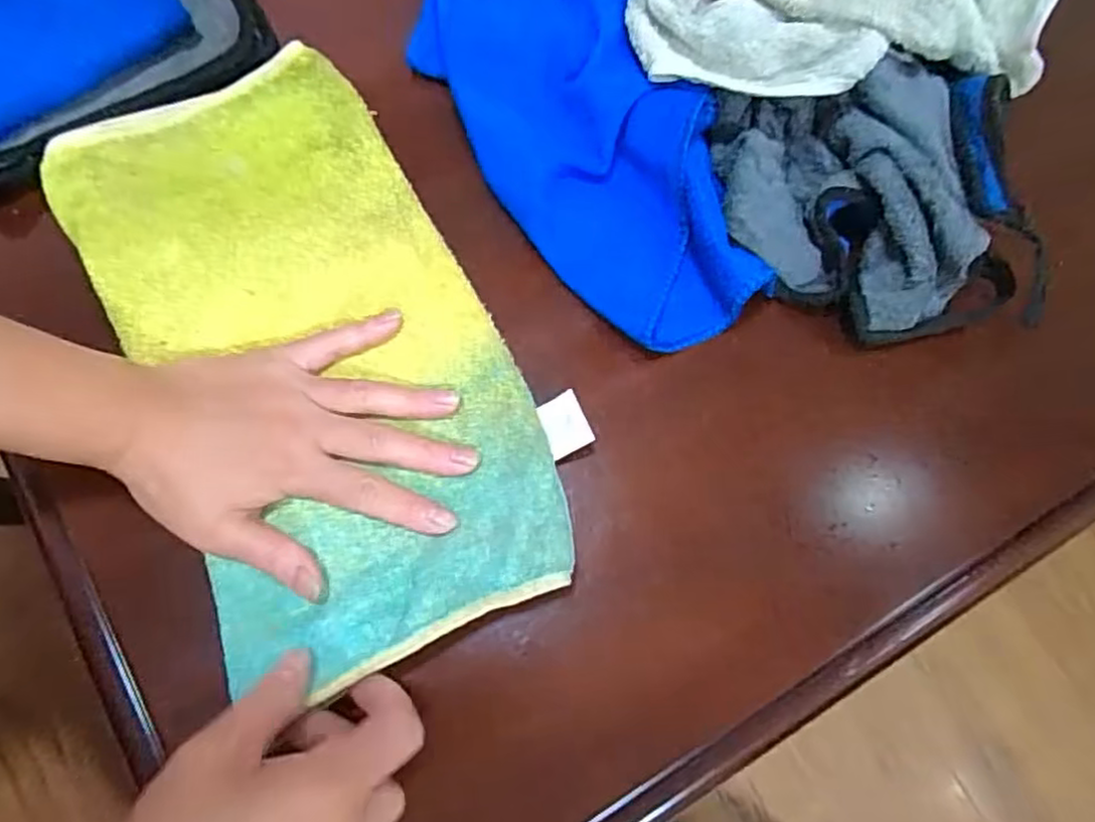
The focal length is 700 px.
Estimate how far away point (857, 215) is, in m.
0.338
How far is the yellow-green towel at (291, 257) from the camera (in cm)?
34.7
